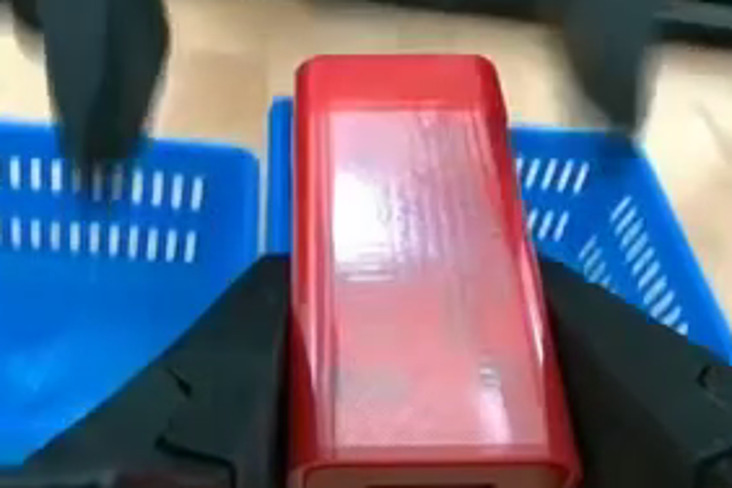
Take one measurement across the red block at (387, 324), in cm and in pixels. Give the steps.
Physical span ~ 2.7 cm
Edges: (289, 324), (551, 324)
Span in pixels = 551 - 289 = 262 px
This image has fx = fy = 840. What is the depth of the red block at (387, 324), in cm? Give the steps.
Distance from the camera = focal length * physical span / span in pixels = 840 * 2.7 / 262 = 8.7 cm
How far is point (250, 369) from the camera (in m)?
0.074
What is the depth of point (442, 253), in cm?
9.0
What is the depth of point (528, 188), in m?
0.347
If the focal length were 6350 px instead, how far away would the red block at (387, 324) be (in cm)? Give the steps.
Distance from the camera = focal length * physical span / span in pixels = 6350 * 2.7 / 262 = 65.4 cm
